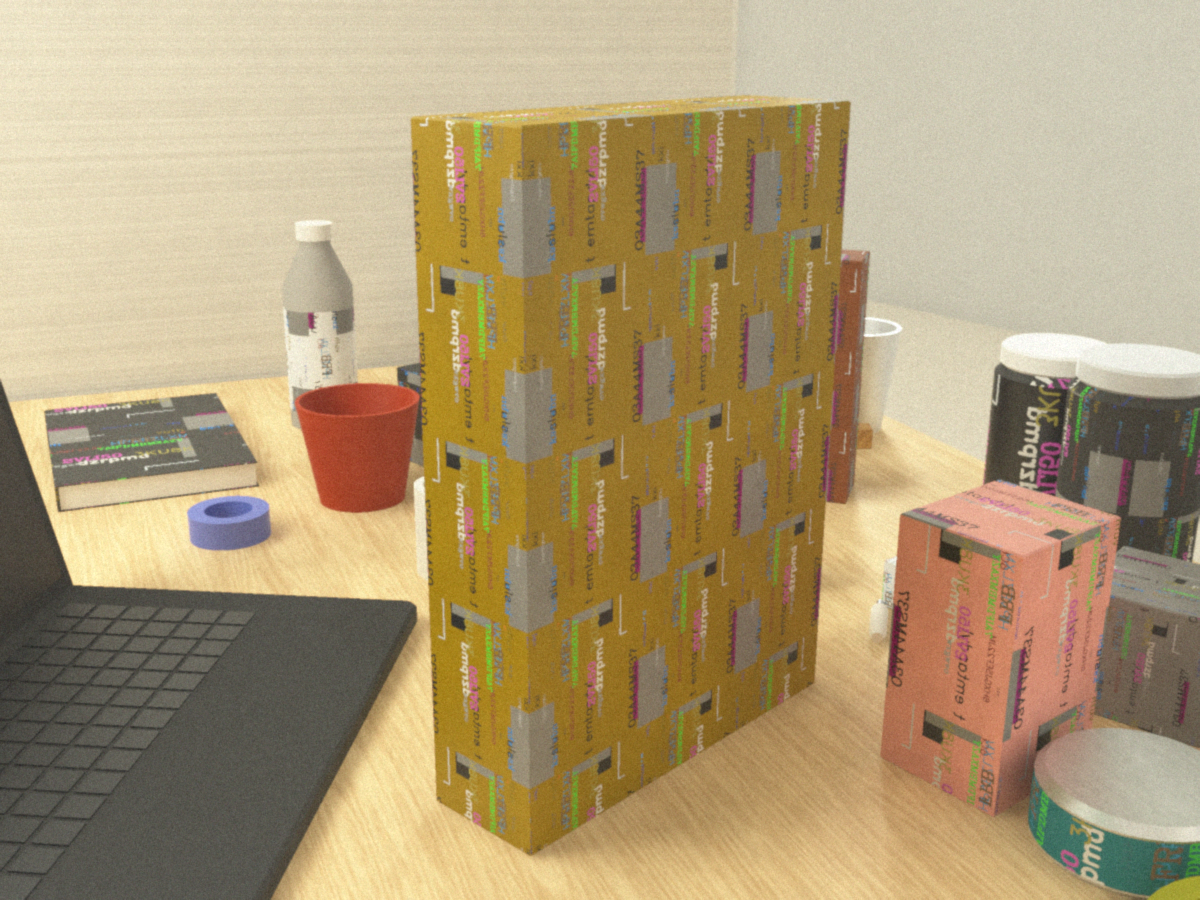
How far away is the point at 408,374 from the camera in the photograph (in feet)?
3.383

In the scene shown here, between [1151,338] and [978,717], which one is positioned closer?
[978,717]

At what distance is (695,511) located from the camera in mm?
595

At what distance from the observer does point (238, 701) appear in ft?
2.177

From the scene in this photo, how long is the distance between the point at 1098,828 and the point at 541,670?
233 millimetres

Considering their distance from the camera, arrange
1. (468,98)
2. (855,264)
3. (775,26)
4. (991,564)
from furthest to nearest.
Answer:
(775,26)
(468,98)
(855,264)
(991,564)

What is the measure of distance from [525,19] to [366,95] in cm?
17.5

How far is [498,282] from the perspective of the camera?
19.45 inches

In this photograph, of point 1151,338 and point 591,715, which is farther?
point 1151,338

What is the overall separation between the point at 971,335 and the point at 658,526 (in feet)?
13.218

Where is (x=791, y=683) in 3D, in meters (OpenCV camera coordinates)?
(0.100, 0.121, 0.691)

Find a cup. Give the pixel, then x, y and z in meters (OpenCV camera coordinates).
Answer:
(359, 445), at (-0.167, -0.003, 0.923)

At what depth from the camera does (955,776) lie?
0.604 m

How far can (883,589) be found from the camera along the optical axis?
80.0 centimetres

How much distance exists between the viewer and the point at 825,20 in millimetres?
4839

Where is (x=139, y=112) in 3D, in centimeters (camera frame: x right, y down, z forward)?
(-41.4, -30.3, 119.2)

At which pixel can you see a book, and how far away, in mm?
[145, 451], 1015 mm

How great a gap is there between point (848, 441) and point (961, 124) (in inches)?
150.65

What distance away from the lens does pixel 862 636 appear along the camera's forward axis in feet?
2.506
